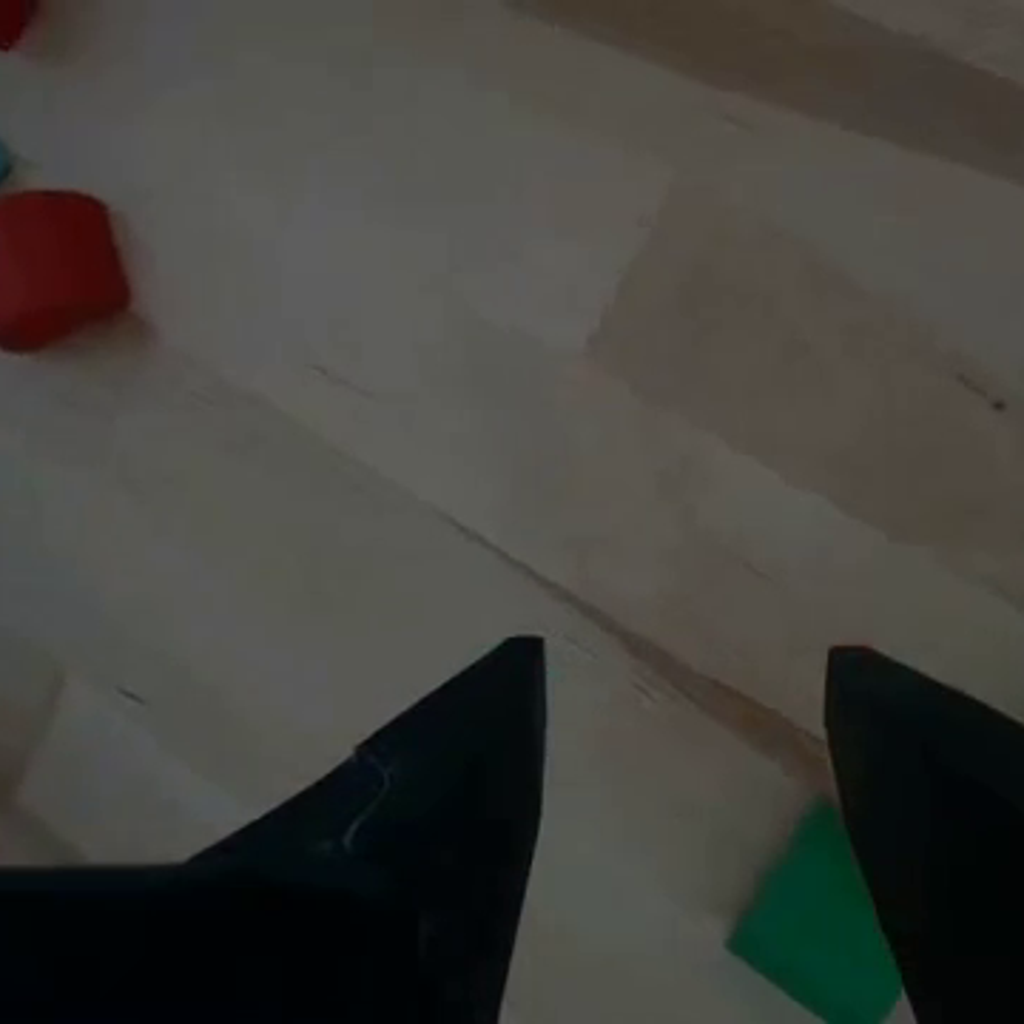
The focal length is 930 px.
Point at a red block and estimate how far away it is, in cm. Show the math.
Location: (41, 246)
Edge pixels: (24, 192), (65, 334)
Span in the image = sqrt((65 - 24)^2 + (334 - 192)^2) = 148 px
Physical span ≈ 3.6 cm
Depth = focal length * physical span / span in the image = 930 * 3.6 / 148 = 22.6 cm
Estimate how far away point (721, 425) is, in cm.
20.4
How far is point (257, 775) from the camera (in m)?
0.23
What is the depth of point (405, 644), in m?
0.22
